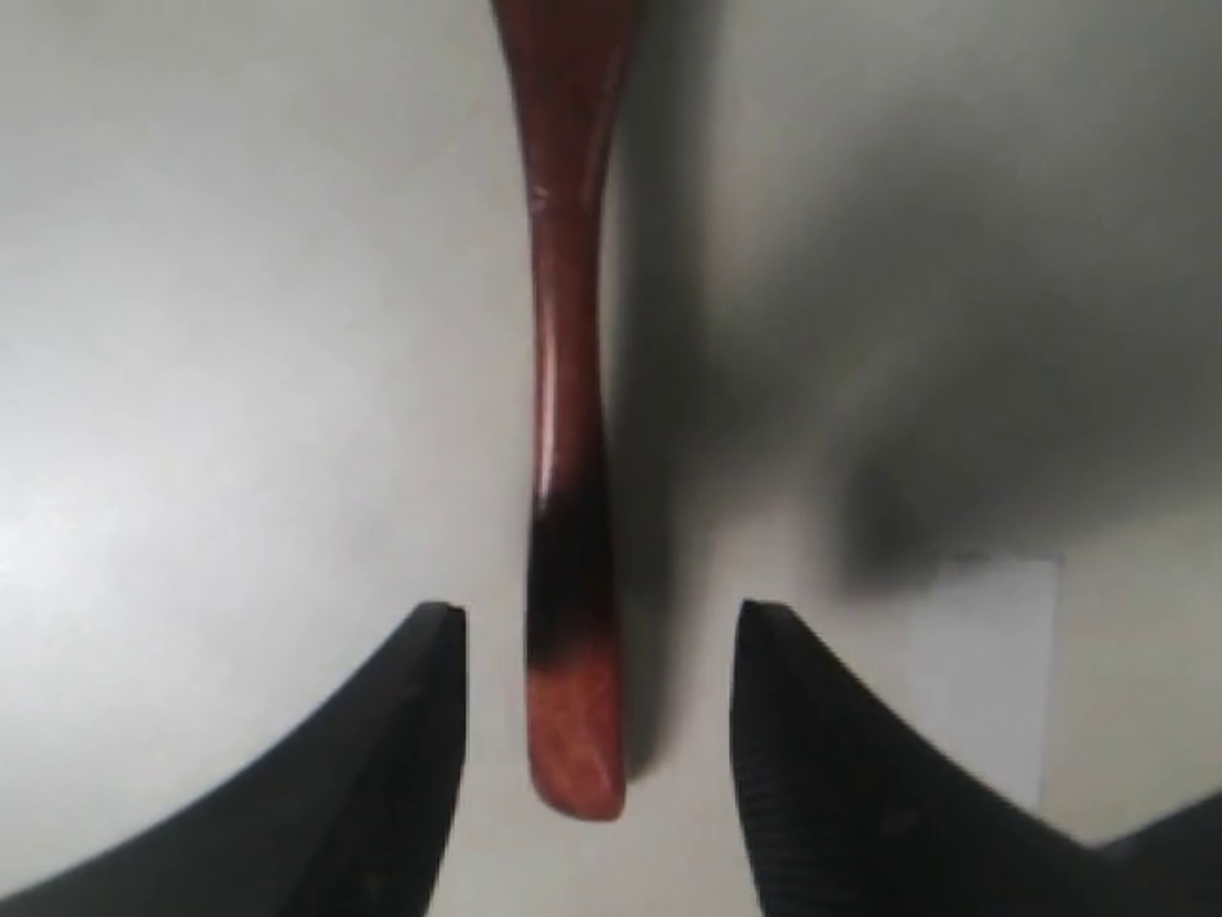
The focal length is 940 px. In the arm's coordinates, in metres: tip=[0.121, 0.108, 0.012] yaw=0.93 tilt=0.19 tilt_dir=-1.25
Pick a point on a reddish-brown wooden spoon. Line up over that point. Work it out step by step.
Reddish-brown wooden spoon: at (566, 46)
Going straight down, the gripper lands at: (610, 629)
Offset right in the image ≈ -0.007 m
Offset up in the image ≈ 0.073 m
Image right, in the arm's axes = (cos(yaw), sin(yaw)) = (cos(0.93), sin(0.93)) = (0.598, 0.802)
Image up, in the arm's axes = (-sin(yaw), cos(yaw)) = (-0.802, 0.598)
Move = offset right × image right + offset up × image up = -0.007 × (0.598, 0.802) + 0.073 × (-0.802, 0.598) = (-0.063, 0.038) m
Goal = tip + move = (0.121, 0.108) + (-0.063, 0.038) = (0.058, 0.146) m
Distance to move = √((-0.063)² + 0.038²) = 0.074 m
Lined up to begin with (within 0.02 m)? 0.074 ≥ 0.02, so no
